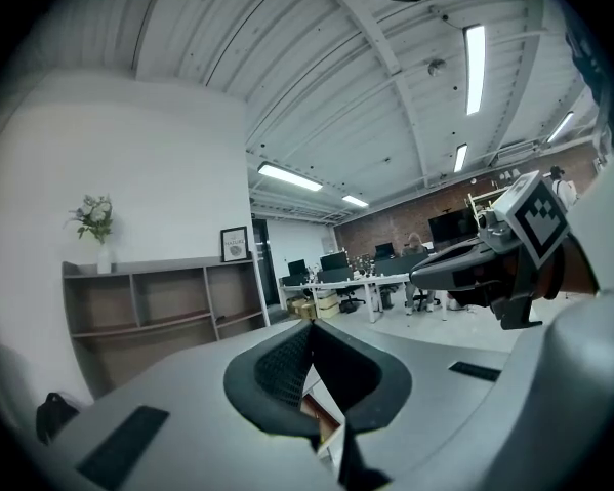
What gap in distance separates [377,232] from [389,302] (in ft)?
9.58

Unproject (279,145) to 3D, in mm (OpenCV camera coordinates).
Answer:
(-411, -1486, 2045)

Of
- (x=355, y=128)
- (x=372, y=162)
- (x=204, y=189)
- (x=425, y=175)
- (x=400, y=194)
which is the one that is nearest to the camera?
(x=204, y=189)

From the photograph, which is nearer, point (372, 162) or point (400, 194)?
point (372, 162)

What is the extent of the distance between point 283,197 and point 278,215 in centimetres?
102.1

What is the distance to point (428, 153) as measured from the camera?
245.4 cm

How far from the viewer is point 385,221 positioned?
5.04 meters

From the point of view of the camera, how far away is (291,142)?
80.78 inches

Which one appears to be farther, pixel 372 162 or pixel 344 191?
pixel 344 191

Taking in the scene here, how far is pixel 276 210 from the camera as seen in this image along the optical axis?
4333 mm

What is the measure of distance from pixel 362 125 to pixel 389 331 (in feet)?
10.14

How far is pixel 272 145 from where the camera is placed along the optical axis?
2008 millimetres

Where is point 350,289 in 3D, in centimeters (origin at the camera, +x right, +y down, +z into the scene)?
(103.4, 106.3, 357.1)

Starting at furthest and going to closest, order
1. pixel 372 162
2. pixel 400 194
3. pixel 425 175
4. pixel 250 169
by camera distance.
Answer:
pixel 400 194
pixel 425 175
pixel 372 162
pixel 250 169

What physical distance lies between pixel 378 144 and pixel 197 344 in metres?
3.37

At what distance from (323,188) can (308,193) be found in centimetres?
51.5

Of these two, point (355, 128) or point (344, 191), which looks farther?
point (344, 191)

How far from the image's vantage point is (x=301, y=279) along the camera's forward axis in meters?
3.61

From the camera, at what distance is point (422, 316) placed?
2067mm

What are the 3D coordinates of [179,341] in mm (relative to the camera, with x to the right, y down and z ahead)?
(-609, 459, 546)

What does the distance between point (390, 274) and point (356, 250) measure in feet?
11.49

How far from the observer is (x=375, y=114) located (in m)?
1.67

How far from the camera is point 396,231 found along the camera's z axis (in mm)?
4799
